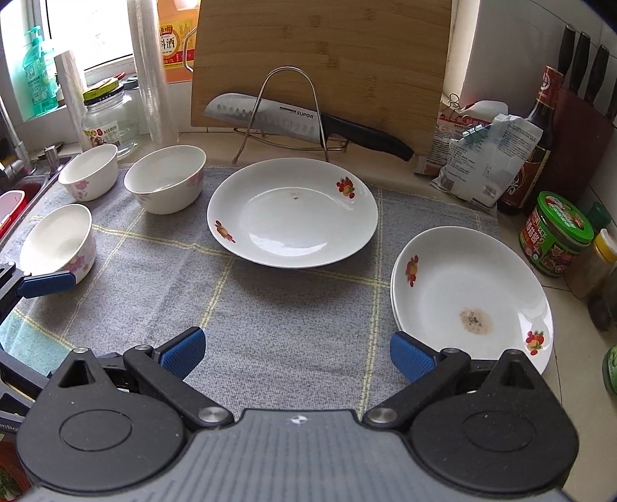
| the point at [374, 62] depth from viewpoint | 29.6 centimetres |
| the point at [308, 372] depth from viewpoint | 22.0 centimetres |
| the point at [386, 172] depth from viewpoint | 40.7 centimetres |
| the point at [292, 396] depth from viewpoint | 20.8 centimetres |
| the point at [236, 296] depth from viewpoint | 26.3 centimetres |
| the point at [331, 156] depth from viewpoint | 42.9 centimetres |
